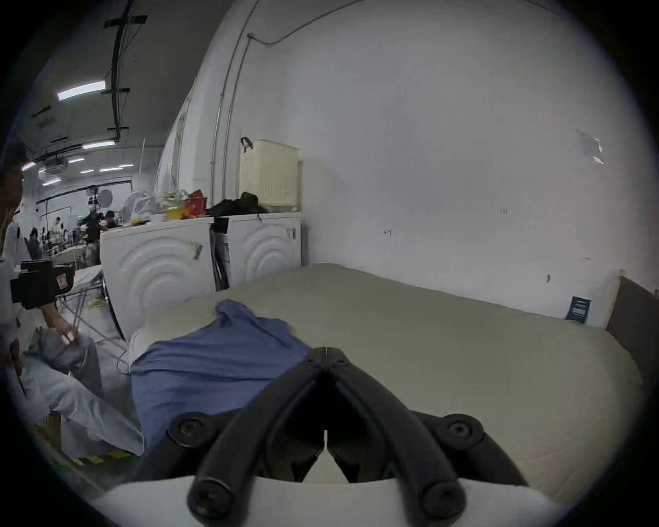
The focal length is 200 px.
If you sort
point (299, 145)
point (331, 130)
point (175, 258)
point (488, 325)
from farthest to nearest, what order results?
1. point (299, 145)
2. point (331, 130)
3. point (175, 258)
4. point (488, 325)

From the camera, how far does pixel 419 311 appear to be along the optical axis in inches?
27.91

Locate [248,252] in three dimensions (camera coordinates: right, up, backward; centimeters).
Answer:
(-45.6, 6.6, -103.8)

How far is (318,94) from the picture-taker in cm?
117.0

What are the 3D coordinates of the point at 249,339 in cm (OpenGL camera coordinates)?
(-22.6, -21.3, -49.7)

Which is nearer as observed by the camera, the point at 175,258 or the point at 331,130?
the point at 175,258

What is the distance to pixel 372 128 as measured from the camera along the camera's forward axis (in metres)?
1.01

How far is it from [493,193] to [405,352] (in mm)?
881

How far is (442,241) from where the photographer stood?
3.042 feet

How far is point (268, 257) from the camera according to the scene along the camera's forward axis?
116.2 centimetres

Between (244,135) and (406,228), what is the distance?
180.3cm

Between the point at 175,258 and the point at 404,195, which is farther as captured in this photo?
the point at 404,195

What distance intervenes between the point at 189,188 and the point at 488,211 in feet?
7.41

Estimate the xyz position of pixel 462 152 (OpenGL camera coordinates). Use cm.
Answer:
(68.8, 57.7, -75.1)

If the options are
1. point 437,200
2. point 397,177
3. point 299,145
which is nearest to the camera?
point 437,200

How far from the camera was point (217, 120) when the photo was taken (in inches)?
52.33

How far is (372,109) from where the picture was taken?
97.5 cm

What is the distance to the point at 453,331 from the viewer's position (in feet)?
1.82

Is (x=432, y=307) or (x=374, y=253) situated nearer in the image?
(x=432, y=307)

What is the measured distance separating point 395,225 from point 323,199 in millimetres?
558

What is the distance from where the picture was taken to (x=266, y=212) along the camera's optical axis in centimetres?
113.8

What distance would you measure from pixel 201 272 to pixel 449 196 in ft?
4.31

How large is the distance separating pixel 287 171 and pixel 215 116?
1096 mm
